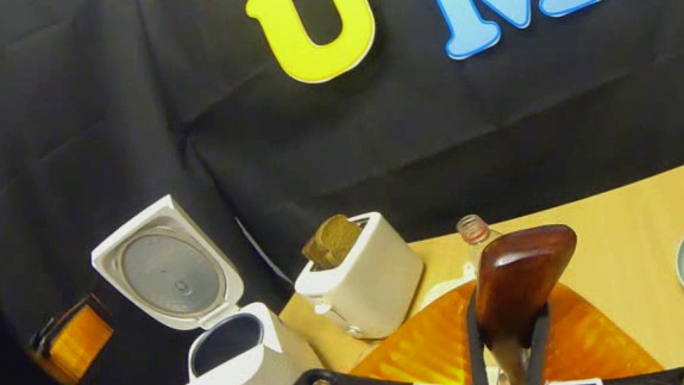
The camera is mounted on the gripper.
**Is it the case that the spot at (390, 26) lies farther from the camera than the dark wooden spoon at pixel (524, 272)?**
yes

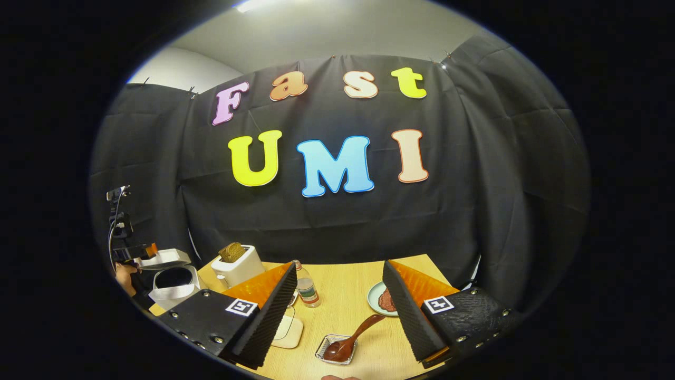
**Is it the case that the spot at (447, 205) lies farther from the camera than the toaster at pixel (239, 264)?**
yes

